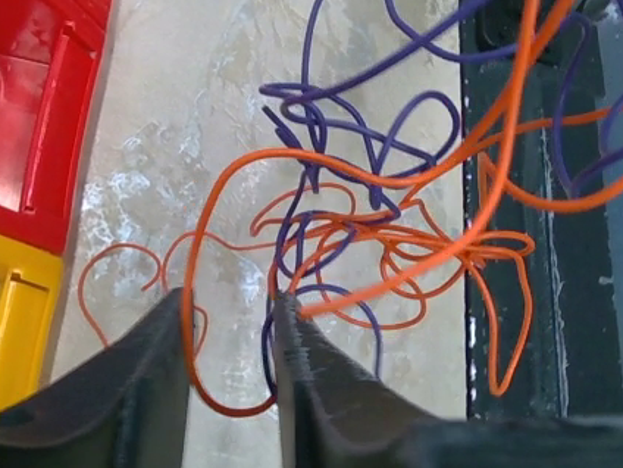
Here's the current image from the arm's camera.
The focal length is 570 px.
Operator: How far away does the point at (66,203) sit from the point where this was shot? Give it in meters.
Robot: Roughly 0.256 meters
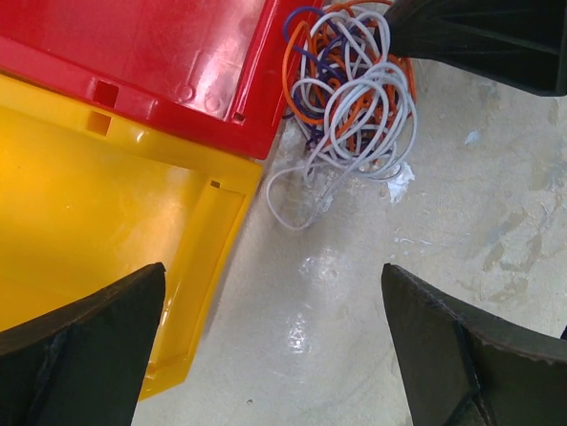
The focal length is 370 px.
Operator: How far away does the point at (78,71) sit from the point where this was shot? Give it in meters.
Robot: Roughly 0.118 meters
